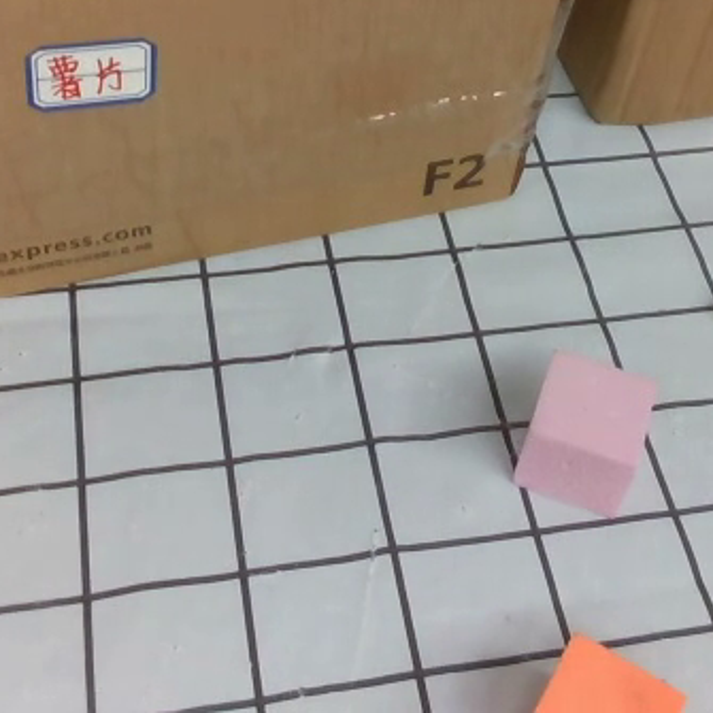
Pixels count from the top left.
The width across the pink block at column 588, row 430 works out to 3.4 cm.
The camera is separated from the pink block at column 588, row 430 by 40.1 cm.
